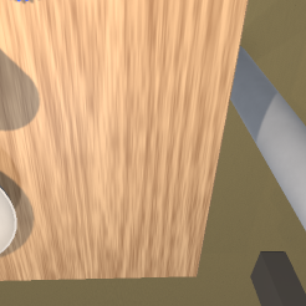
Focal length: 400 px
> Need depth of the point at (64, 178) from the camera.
51.8 centimetres.
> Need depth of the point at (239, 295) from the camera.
175.1 centimetres.
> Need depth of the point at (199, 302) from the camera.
175.9 centimetres.
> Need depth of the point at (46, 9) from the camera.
39.1 centimetres.
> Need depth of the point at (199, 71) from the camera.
45.5 centimetres.
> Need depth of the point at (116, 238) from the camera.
59.5 centimetres.
